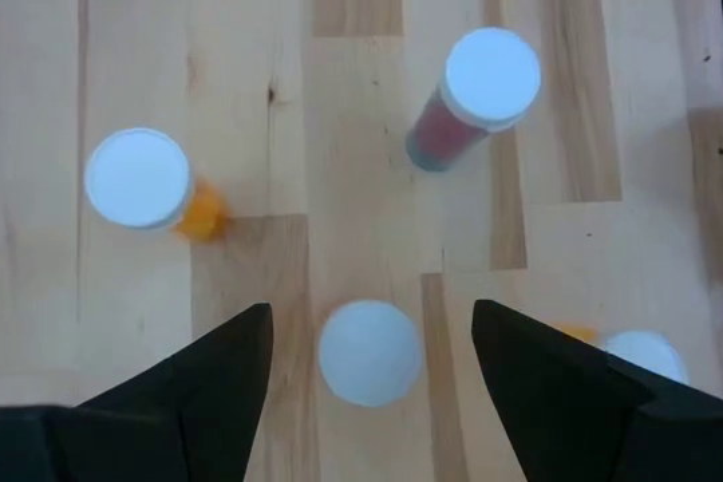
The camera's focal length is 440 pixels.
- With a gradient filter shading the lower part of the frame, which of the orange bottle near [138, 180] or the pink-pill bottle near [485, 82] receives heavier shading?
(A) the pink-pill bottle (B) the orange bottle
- B
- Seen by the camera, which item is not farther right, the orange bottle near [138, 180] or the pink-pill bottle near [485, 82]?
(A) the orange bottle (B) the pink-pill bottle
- A
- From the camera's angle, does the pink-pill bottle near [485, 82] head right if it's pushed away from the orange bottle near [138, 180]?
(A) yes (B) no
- A
